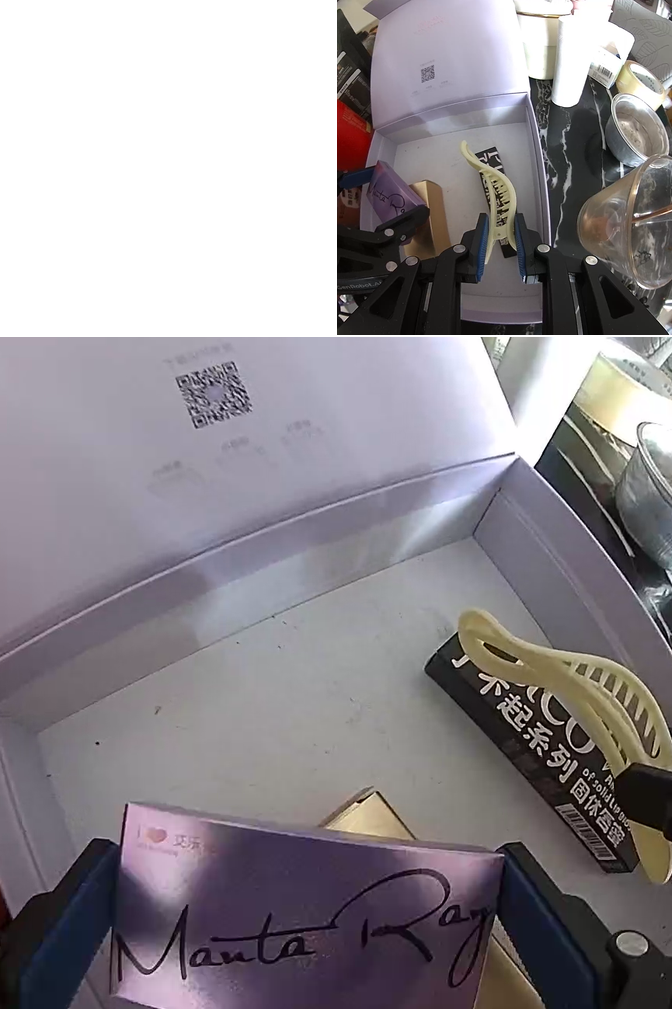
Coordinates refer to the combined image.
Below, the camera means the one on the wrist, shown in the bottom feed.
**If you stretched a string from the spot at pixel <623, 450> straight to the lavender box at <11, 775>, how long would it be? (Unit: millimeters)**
Around 412 mm.

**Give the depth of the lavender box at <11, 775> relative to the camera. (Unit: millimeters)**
Around 122 mm.

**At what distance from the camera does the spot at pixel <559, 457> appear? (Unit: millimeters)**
Around 264 mm.

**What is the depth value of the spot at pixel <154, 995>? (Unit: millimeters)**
Around 85 mm.

